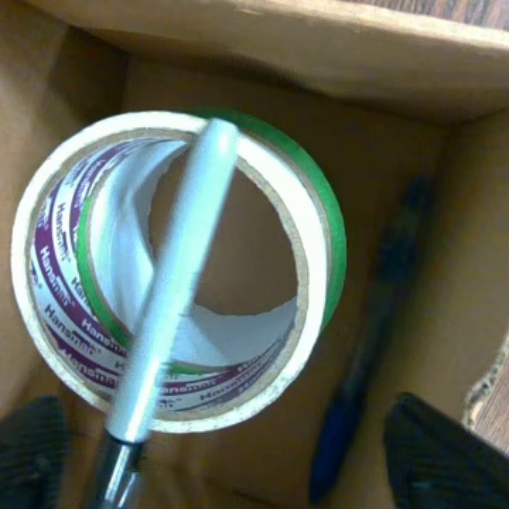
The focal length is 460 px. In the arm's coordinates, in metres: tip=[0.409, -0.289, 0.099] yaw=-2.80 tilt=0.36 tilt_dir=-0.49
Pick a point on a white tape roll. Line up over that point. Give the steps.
White tape roll: pixel (82, 253)
Spot straight below the gripper: (258, 358)
Gap right in the picture ≈ -0.062 m
Gap up in the picture ≈ 0.023 m
Picture right, in the arm's axes = (cos(yaw), sin(yaw)) = (cos(-2.80), sin(-2.80)) = (-0.942, -0.335)
Picture up, in the arm's axes = (-sin(yaw), cos(yaw)) = (0.335, -0.942)
Move = gap right · picture right + gap up · picture up = -0.062 · (-0.942, -0.335) + 0.023 · (0.335, -0.942) = (0.066, -0.001) m
Goal = tip + move = (0.409, -0.289) + (0.066, -0.001) = (0.475, -0.290) m
Distance to move = √(0.066² + (-0.001)²) = 0.066 m
Lined up to begin with (within 0.02 m)? 0.066 ≥ 0.02, so no
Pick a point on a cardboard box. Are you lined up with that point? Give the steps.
Cardboard box: pixel (10, 84)
Spot straight below the gripper: (258, 358)
Gap right in the picture ≈ -0.072 m
Gap up in the picture ≈ 0.073 m
Picture right, in the arm's axes = (cos(yaw), sin(yaw)) = (cos(-2.80), sin(-2.80)) = (-0.942, -0.335)
Picture up, in the arm's axes = (-sin(yaw), cos(yaw)) = (0.335, -0.942)
Move = gap right · picture right + gap up · picture up = -0.072 · (-0.942, -0.335) + 0.073 · (0.335, -0.942) = (0.092, -0.045) m
Goal = tip + move = (0.409, -0.289) + (0.092, -0.045) = (0.501, -0.334) m
Distance to move = √(0.092² + (-0.045)²) = 0.102 m
Lined up (within 0.02 m)? 0.102 ≥ 0.02, so no
